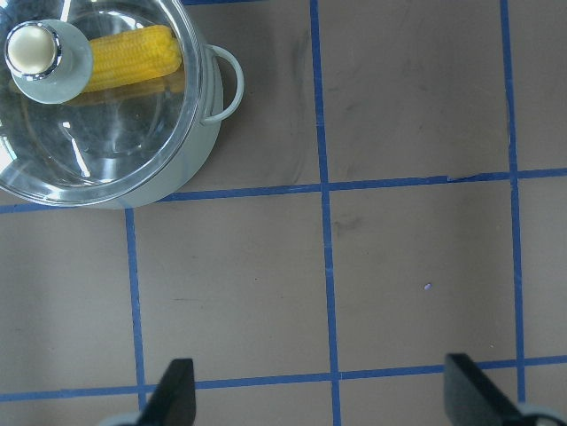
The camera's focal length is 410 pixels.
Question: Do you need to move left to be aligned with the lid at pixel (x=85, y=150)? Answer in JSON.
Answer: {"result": true}

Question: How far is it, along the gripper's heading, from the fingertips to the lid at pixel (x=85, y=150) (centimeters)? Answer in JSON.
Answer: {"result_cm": 31}

